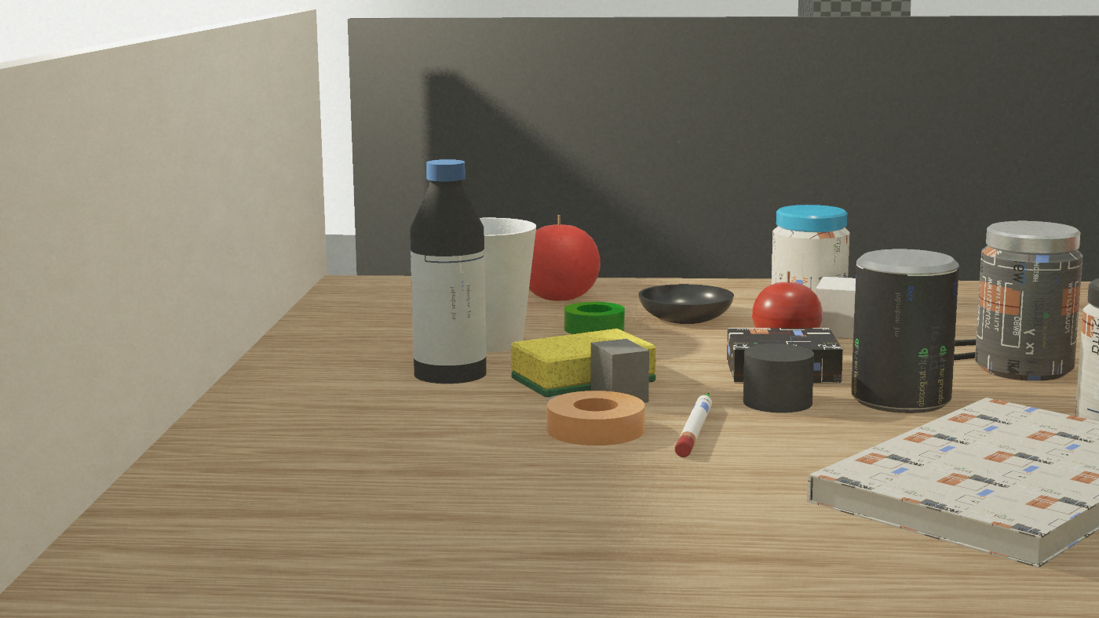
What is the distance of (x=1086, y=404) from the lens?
107.4cm

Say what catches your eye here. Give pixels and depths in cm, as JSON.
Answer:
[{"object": "bottle", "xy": [447, 281], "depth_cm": 119.4}, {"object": "sponge", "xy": [564, 361], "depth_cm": 117.4}]

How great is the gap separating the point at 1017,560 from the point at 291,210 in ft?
2.718

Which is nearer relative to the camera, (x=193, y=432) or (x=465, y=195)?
(x=193, y=432)

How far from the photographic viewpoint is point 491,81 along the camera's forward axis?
5.986 ft

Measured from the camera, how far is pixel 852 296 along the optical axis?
4.373ft

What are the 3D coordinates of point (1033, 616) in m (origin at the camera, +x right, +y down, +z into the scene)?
(0.248, 0.158, 0.788)

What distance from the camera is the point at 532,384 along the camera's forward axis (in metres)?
1.192

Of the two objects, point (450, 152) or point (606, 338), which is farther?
point (450, 152)

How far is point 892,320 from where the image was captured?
3.653 ft

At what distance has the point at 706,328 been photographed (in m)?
1.384

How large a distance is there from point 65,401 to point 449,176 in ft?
1.253

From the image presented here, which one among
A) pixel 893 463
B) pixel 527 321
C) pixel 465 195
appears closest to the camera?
pixel 893 463

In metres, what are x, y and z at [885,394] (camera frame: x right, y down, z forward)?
(0.246, 0.063, 1.128)

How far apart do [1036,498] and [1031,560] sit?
6.0 cm

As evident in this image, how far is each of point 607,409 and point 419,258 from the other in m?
0.204

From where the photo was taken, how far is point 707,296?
144.3cm

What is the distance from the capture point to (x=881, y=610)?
79.7cm
